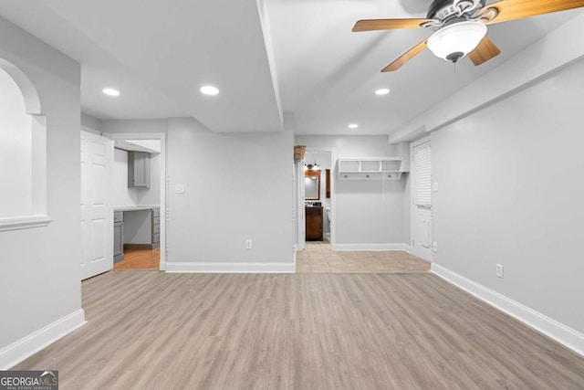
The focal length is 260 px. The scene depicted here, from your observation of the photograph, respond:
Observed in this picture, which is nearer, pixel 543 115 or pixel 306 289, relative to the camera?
pixel 543 115

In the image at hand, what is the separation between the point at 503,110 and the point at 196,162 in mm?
3894

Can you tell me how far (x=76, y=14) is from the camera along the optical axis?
135cm

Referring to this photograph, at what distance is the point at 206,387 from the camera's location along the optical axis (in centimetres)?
153

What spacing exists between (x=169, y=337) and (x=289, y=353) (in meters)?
1.01

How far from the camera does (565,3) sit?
128 centimetres

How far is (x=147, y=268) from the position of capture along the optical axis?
419cm

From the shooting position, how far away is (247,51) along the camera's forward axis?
67.4 inches

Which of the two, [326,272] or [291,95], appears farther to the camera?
[326,272]

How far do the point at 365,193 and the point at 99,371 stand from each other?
4834 millimetres

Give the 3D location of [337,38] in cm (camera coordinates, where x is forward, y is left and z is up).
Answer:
(206, -36, 125)

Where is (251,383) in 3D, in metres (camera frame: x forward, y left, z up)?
(1.57, 0.25, -1.15)

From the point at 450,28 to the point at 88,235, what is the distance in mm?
4512

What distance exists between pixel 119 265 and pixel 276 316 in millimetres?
3357

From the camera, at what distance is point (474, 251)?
3033 mm

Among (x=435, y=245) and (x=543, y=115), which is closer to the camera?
(x=543, y=115)

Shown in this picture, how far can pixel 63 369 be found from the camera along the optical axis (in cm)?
170

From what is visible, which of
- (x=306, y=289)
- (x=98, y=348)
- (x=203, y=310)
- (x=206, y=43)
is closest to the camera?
(x=206, y=43)

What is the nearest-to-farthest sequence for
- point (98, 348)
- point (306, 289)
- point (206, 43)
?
point (206, 43) < point (98, 348) < point (306, 289)

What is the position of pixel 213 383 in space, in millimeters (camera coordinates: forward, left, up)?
(1572, 483, -1150)

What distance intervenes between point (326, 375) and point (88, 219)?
12.1ft

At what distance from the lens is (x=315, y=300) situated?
2857 millimetres

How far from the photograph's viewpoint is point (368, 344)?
1984 mm
